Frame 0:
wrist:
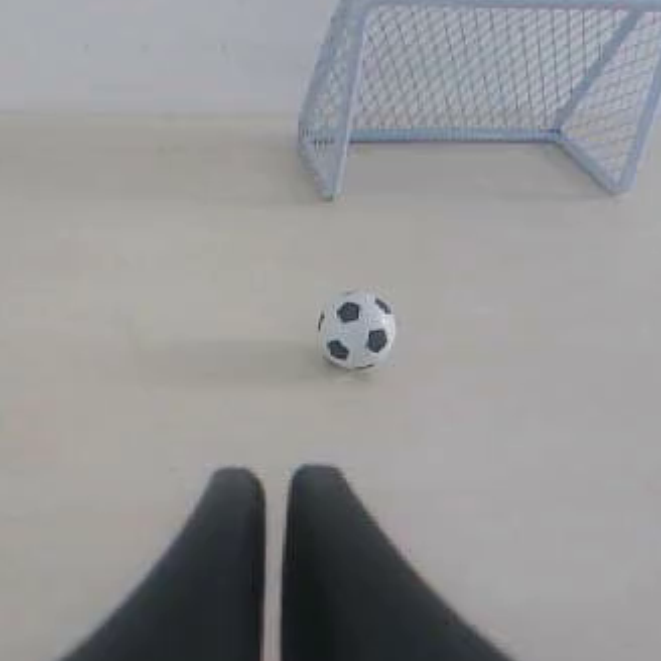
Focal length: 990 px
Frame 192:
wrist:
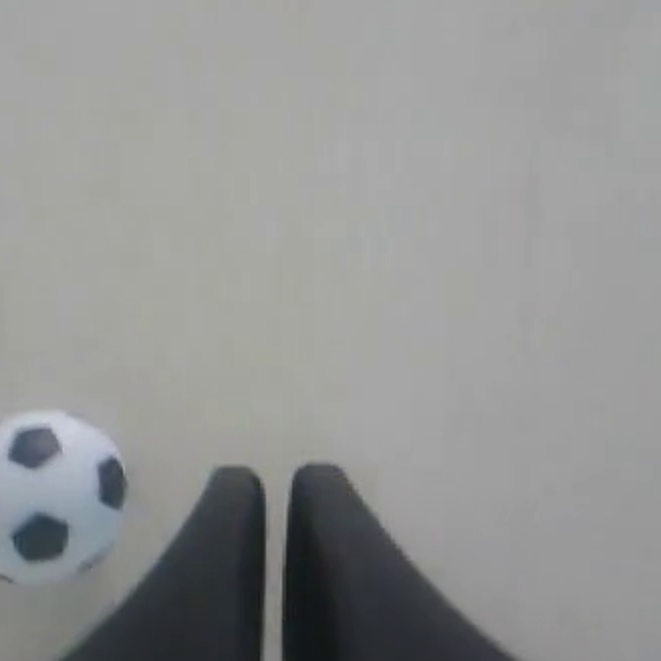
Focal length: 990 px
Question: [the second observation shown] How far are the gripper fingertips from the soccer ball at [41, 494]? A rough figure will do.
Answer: 3 inches

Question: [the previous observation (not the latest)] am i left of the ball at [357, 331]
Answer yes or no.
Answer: yes

